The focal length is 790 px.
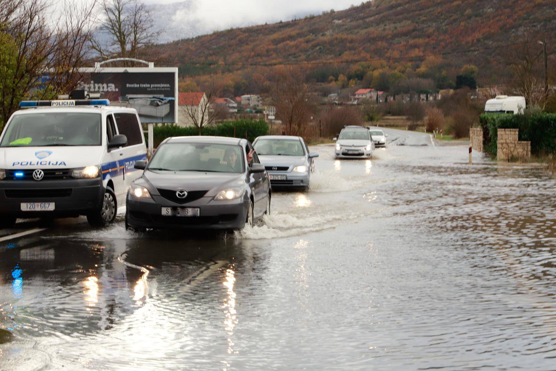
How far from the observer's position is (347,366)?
17.2 ft

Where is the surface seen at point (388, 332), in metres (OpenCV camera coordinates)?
(0.86, 1.14, 6.11)

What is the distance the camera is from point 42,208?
11.7 m

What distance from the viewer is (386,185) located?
21922 mm

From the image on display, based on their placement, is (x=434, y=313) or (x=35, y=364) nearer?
(x=35, y=364)

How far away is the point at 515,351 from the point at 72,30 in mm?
17337

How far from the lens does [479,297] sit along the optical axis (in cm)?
745

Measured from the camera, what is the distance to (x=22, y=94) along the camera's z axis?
1862cm

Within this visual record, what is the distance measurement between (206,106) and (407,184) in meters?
49.2

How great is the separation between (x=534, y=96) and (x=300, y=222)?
151 ft

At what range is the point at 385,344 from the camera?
579 centimetres

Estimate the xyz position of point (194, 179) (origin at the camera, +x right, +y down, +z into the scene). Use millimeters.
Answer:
(-1190, -89, 11273)

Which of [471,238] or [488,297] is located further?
[471,238]

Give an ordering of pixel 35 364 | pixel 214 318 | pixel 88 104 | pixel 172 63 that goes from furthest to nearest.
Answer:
1. pixel 172 63
2. pixel 88 104
3. pixel 214 318
4. pixel 35 364

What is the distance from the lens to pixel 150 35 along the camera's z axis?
2480 inches

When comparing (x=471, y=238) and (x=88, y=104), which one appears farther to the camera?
(x=88, y=104)

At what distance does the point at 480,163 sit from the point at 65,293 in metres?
27.0

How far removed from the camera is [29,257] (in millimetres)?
9680

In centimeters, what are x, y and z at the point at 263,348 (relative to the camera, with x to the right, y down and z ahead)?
(-10, 117, 564)

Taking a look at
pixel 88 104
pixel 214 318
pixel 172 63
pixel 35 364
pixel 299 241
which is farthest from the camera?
pixel 172 63

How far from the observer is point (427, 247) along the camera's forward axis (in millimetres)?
10742

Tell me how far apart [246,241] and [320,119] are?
63.5 meters

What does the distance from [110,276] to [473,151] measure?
3865 cm
